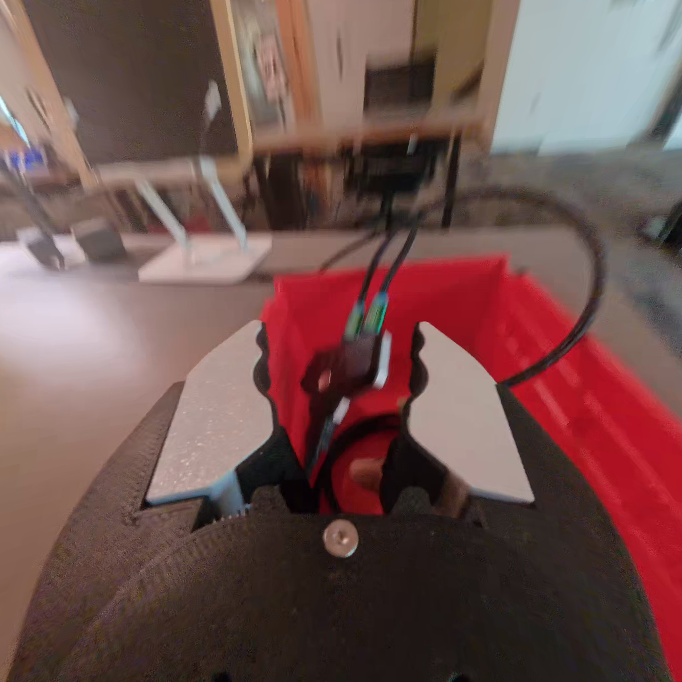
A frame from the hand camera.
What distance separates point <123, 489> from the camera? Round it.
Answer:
6 cm
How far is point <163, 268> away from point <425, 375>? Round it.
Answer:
61 cm
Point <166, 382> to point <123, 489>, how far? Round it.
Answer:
31 cm
